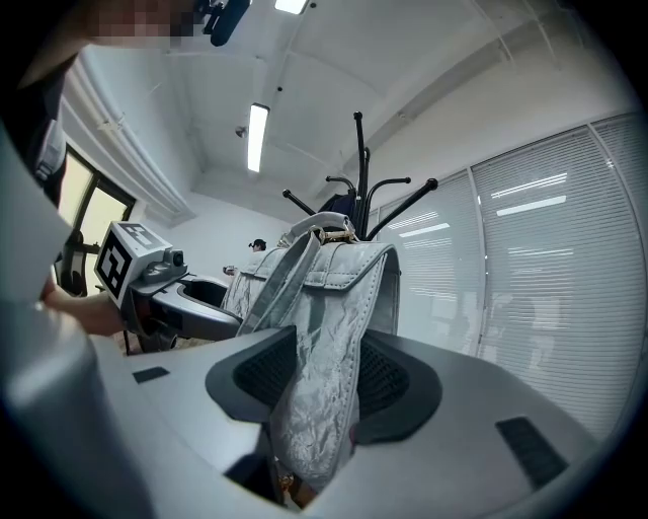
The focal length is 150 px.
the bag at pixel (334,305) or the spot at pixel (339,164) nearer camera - The bag at pixel (334,305).
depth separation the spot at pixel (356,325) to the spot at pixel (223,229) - 8.7 feet.
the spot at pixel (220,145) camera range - 6.9 feet.
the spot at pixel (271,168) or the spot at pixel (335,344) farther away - The spot at pixel (271,168).
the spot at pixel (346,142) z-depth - 6.8 feet.
